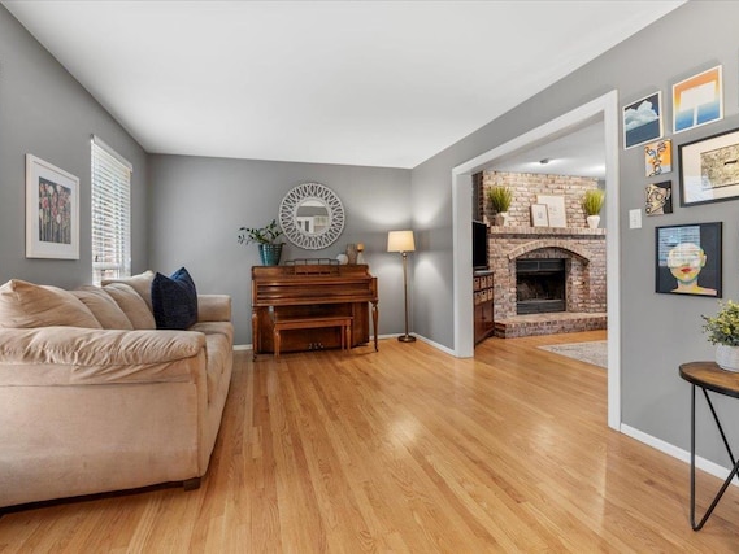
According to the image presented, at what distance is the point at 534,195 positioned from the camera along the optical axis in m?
5.83

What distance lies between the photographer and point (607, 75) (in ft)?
7.74

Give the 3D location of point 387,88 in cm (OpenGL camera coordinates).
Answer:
(13, 143, -277)

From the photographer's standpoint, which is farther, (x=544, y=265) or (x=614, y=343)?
(x=544, y=265)

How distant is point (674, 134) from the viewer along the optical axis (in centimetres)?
201

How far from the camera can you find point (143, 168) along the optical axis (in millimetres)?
4002

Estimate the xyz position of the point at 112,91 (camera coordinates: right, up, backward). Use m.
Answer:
(-1.95, 1.41, -2.65)

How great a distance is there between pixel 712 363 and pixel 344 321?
3106 millimetres

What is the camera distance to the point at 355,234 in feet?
16.0

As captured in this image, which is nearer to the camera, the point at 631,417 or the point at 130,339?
the point at 130,339

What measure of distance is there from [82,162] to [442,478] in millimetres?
3166

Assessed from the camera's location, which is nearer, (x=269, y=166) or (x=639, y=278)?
(x=639, y=278)

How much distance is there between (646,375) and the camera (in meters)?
2.19

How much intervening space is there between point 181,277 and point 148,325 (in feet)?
2.45

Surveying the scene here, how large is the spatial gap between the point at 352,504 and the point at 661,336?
6.19 ft

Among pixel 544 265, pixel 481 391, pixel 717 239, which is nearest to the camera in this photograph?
pixel 717 239

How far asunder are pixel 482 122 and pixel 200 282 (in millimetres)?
3580

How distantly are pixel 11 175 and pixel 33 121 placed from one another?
0.42 metres

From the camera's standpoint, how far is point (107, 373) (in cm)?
143

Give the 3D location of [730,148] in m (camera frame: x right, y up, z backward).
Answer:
(1.67, 0.60, -1.78)

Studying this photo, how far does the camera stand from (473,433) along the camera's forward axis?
2.28m

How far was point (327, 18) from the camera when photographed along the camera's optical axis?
6.38 ft

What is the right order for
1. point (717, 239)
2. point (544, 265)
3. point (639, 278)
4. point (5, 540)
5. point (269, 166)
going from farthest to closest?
1. point (544, 265)
2. point (269, 166)
3. point (639, 278)
4. point (717, 239)
5. point (5, 540)
